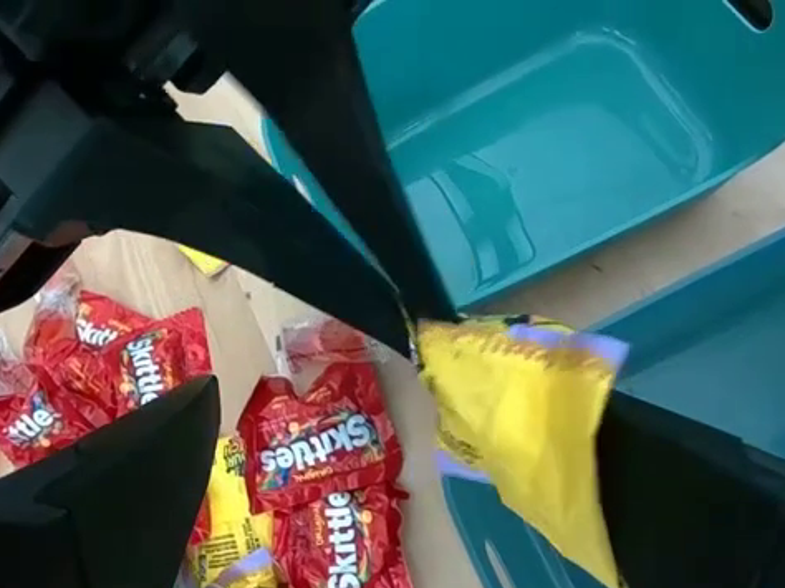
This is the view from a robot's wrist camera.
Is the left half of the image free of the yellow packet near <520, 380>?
Yes.
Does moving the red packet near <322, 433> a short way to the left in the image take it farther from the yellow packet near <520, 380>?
Yes.
